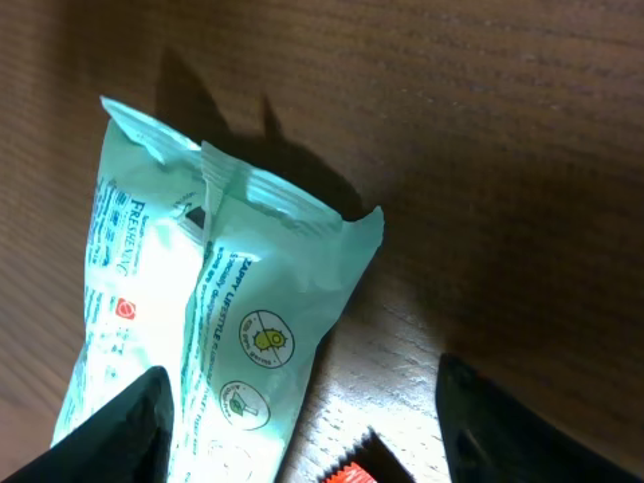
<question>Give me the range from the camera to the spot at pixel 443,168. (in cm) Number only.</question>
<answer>10.0</answer>
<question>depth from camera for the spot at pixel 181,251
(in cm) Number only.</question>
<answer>9.6</answer>
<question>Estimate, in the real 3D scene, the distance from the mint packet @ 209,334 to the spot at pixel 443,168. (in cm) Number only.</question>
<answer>6.4</answer>
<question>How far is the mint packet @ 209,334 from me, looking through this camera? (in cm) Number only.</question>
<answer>9.4</answer>
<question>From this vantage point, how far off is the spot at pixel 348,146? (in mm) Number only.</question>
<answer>108</answer>
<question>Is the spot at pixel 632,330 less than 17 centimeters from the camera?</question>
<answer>yes</answer>
